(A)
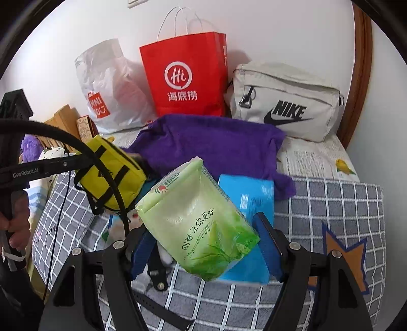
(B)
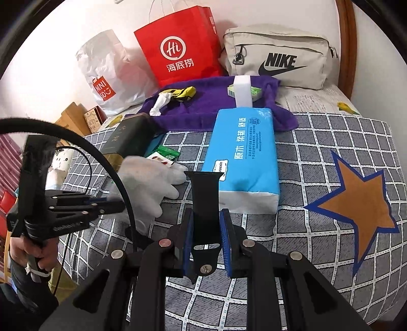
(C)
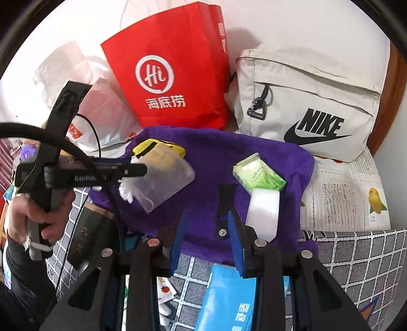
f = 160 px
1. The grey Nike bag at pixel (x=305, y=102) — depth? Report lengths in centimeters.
around 20.0 cm
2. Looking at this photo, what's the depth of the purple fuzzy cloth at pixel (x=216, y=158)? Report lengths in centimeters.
around 29.1 cm
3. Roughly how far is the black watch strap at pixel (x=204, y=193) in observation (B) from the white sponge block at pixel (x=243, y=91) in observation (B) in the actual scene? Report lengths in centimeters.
around 21.2 cm
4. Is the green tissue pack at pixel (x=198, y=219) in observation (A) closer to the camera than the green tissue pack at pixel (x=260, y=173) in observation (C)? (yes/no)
yes
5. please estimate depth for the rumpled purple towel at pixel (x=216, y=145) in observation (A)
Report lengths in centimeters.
around 37.9 cm
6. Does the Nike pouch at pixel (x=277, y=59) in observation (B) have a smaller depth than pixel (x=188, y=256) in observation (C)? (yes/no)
no
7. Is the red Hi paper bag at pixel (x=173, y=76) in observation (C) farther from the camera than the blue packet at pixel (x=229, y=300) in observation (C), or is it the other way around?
the red Hi paper bag
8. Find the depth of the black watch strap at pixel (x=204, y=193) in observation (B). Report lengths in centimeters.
around 11.8 cm
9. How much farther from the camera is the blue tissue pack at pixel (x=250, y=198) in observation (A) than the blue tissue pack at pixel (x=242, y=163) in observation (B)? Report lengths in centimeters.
4.3 cm
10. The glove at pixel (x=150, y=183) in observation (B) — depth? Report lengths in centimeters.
around 21.0 cm
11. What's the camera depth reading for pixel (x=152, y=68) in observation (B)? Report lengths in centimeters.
around 42.6 cm
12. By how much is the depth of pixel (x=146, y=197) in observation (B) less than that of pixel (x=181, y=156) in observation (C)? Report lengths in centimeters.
6.1 cm
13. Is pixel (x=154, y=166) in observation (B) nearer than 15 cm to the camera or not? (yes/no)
no
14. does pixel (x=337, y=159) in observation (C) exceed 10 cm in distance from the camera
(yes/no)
yes
